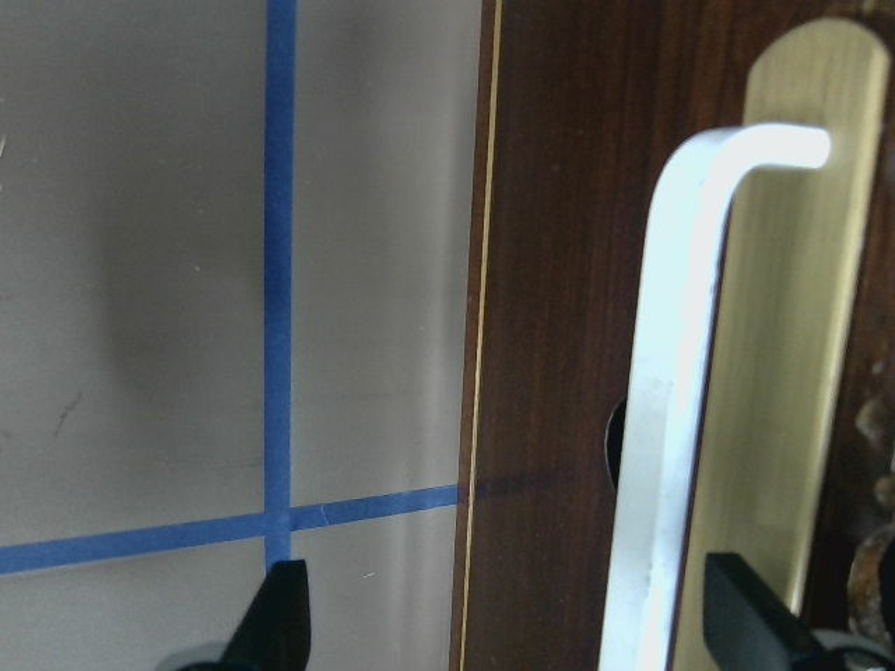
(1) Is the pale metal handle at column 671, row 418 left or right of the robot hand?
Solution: Going by the photo, right.
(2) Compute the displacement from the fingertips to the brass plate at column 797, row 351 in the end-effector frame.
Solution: Head 2.2 inches to the right, 2.3 inches up and 1.0 inches back.
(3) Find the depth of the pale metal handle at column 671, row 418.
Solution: 4.8 inches.
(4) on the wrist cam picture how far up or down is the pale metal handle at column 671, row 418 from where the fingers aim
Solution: Target offset 1.8 inches up.
